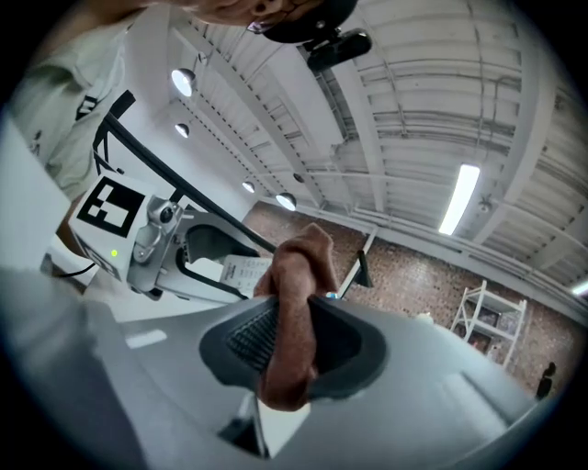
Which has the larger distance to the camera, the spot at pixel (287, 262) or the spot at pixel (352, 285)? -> spot at pixel (352, 285)
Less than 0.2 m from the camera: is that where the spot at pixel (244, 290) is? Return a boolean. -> true
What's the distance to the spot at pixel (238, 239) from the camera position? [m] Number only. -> 0.18
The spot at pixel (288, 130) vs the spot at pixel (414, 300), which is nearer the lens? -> spot at pixel (414, 300)
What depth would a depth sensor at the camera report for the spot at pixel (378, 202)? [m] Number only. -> 2.39
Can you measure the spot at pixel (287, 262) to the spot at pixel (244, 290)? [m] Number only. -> 0.08
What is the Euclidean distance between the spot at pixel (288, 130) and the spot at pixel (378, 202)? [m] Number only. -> 2.31
